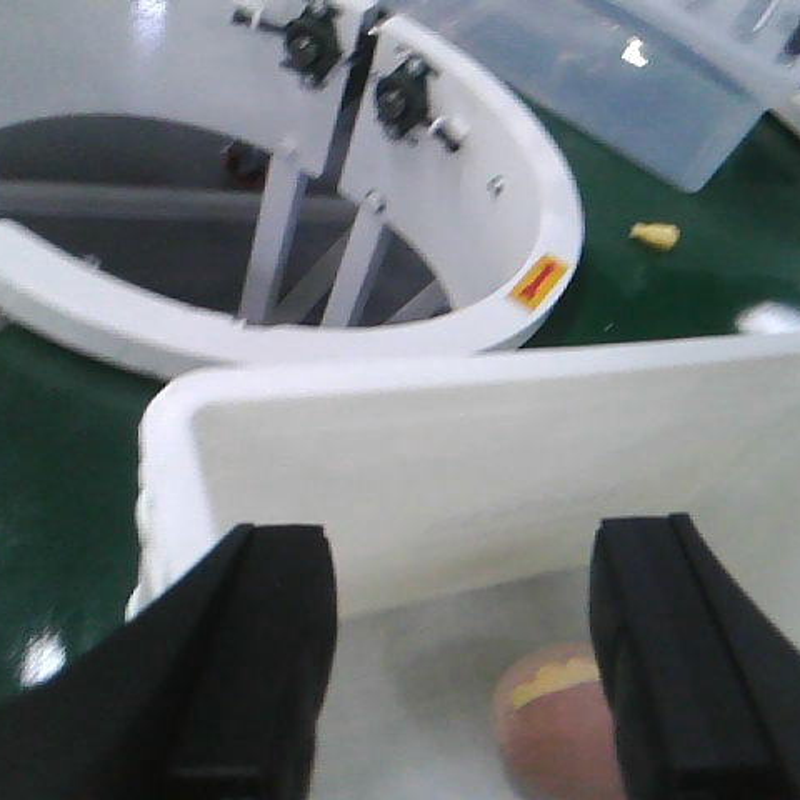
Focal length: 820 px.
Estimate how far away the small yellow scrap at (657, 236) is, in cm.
87.1
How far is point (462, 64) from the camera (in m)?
0.80
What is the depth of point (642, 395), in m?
0.36
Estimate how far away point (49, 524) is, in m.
0.45
